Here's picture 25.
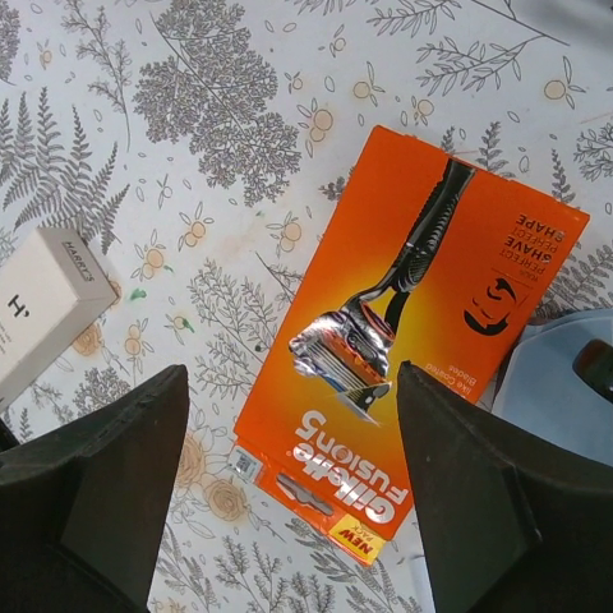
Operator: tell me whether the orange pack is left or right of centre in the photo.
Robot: Right.
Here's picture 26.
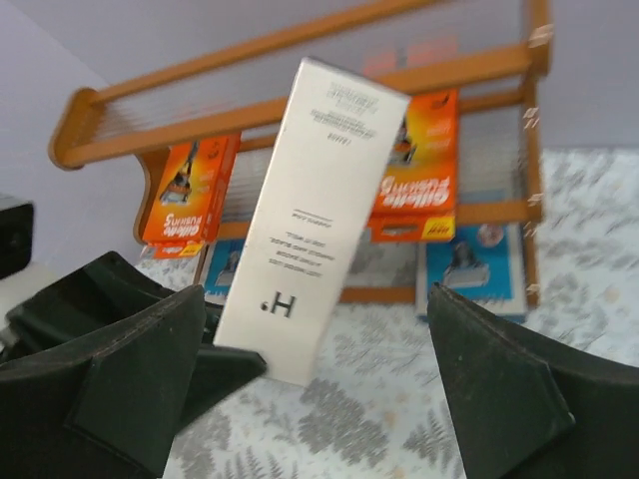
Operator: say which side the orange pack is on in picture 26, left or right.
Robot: Left.
